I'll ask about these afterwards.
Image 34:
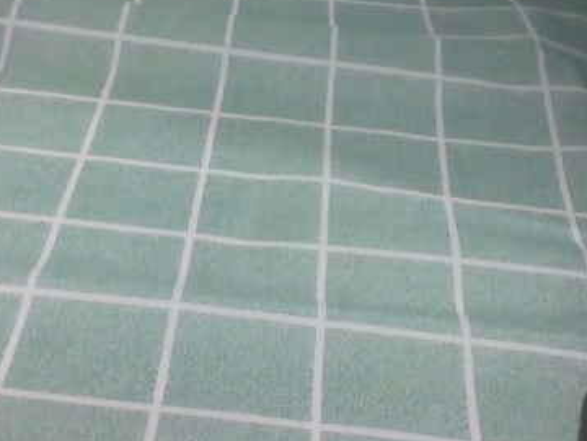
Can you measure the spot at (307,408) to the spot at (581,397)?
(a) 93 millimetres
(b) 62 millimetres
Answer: a
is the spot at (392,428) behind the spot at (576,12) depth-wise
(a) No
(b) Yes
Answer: a
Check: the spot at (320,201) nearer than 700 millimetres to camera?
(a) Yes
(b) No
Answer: a
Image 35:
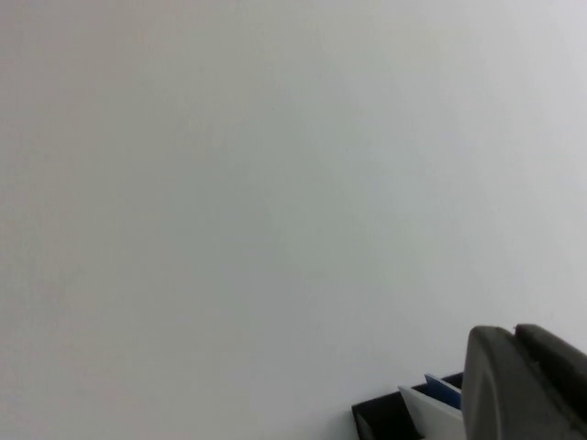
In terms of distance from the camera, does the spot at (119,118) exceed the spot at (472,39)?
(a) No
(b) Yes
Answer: a
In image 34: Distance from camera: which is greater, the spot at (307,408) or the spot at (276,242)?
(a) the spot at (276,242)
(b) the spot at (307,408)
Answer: a
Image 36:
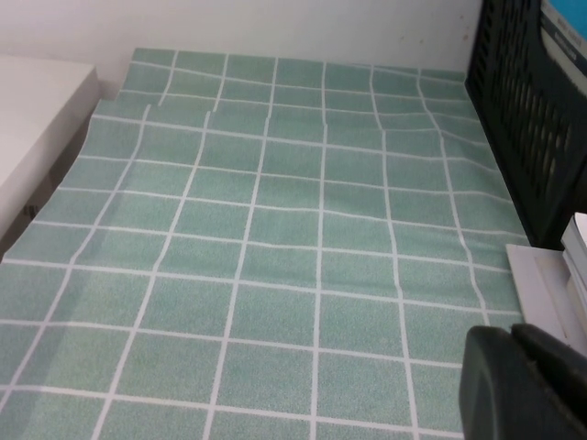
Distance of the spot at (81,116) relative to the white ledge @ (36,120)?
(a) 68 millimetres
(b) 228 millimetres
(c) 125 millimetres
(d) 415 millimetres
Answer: a
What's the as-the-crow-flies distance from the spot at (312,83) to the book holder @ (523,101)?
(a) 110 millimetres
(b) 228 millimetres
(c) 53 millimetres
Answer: b
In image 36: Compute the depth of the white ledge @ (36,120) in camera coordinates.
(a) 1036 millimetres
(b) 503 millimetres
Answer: b
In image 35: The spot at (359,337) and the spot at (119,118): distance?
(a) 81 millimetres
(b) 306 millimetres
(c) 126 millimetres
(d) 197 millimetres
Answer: b
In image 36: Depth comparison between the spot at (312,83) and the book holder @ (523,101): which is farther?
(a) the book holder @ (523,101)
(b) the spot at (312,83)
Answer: b
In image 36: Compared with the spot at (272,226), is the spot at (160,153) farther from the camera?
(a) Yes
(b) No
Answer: a
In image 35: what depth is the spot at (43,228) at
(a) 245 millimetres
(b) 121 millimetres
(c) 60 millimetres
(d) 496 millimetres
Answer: d
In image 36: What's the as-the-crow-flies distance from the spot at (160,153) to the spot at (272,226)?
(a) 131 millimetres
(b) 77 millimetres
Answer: a
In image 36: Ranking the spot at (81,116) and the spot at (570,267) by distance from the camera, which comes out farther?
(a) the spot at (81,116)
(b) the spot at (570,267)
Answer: a
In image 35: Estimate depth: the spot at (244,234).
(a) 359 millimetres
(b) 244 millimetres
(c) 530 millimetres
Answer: c
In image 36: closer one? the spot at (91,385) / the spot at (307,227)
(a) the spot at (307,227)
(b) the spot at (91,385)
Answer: b
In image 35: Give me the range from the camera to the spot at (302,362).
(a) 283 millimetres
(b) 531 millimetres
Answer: b
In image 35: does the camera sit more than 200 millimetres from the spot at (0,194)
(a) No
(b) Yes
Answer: b
